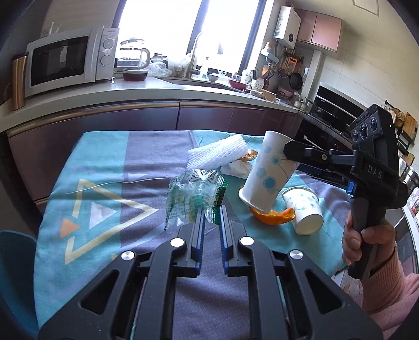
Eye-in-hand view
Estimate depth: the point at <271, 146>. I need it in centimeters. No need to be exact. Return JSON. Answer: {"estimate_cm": 15}
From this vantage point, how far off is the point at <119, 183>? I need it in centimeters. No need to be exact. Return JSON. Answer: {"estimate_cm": 23}
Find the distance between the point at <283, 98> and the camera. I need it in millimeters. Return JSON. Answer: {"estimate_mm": 1651}
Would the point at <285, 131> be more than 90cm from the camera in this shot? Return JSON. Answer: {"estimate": true}
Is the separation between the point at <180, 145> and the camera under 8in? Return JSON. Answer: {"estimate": false}
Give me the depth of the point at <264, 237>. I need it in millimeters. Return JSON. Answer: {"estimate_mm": 219}
